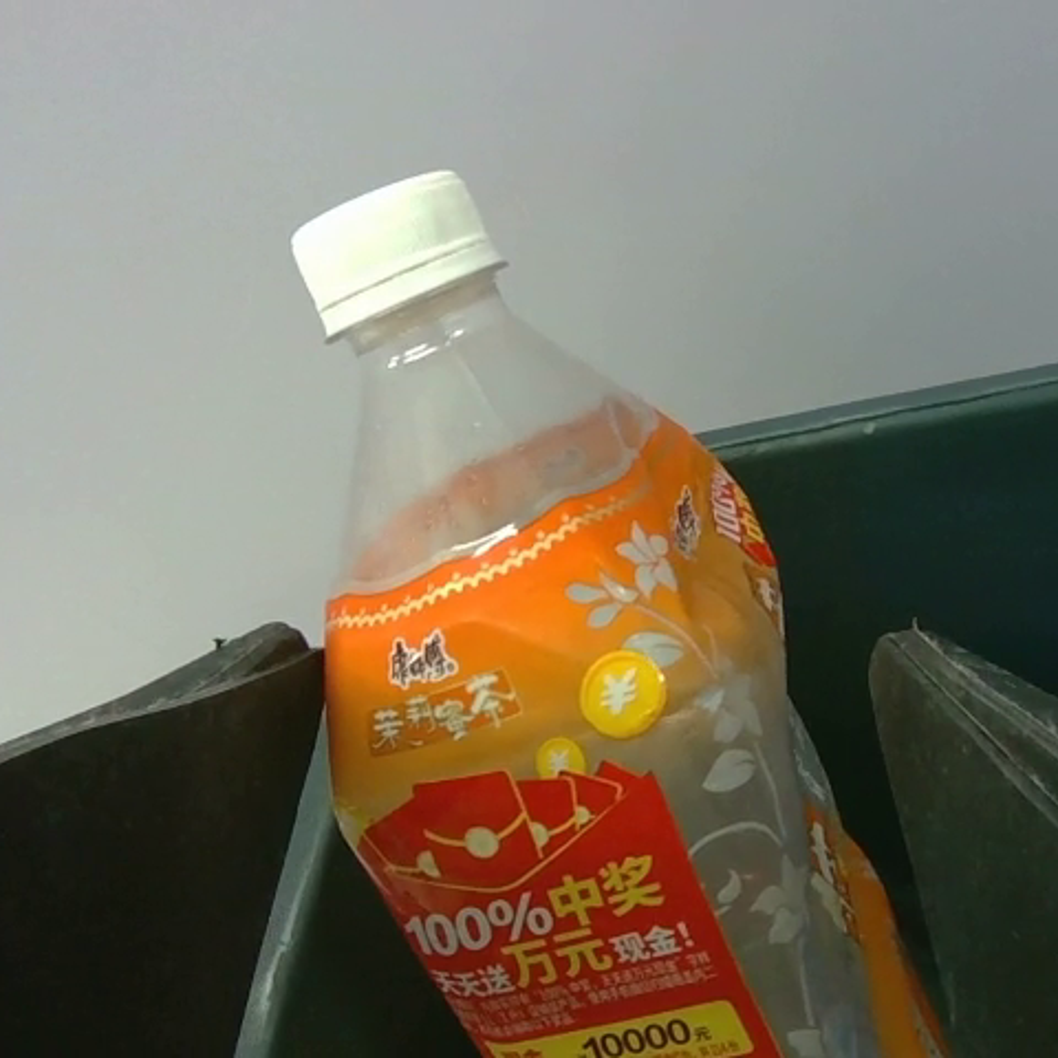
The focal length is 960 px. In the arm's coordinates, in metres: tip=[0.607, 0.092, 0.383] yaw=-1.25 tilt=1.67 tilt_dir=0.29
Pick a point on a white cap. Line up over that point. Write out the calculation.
White cap: at (397, 243)
Spot straight below the gripper: (595, 644)
Error right in the picture ≈ -0.006 m
Error up in the picture ≈ 0.017 m
Picture right, in the arm's axes = (cos(yaw), sin(yaw)) = (cos(-1.25), sin(-1.25)) = (0.315, -0.949)
Picture up, in the arm's axes = (-sin(yaw), cos(yaw)) = (0.949, 0.315)
Move = error right × picture right + error up × picture up = -0.006 × (0.315, -0.949) + 0.017 × (0.949, 0.315) = (0.014, 0.011) m
New position = tip + move = (0.607, 0.092) + (0.014, 0.011) = (0.621, 0.103) m
Distance to move = √(0.014² + 0.011²) = 0.018 m
Lined up already (within 0.02 m)? 0.018 < 0.02, so yes
